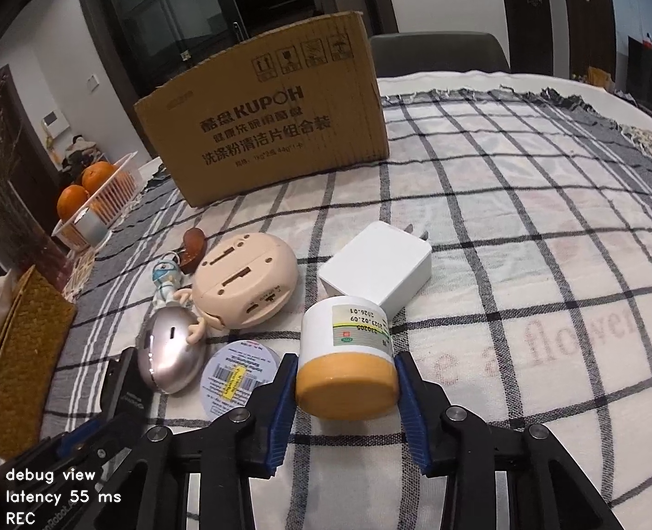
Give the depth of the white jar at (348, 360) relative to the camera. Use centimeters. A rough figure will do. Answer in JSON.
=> {"result_cm": 9}
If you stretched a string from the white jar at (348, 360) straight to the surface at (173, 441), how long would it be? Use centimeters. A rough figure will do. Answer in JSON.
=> {"result_cm": 6}
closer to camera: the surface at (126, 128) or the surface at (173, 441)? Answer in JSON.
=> {"result": "surface at (173, 441)"}
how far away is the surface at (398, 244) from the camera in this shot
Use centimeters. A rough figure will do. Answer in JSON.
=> {"result_cm": 15}
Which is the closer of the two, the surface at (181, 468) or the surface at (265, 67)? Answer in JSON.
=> {"result": "surface at (181, 468)"}
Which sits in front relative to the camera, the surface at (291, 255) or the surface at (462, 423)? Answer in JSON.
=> {"result": "surface at (462, 423)"}
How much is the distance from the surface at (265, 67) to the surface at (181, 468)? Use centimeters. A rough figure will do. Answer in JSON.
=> {"result_cm": 26}
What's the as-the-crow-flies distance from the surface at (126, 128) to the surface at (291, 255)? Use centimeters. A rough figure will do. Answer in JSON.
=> {"result_cm": 189}
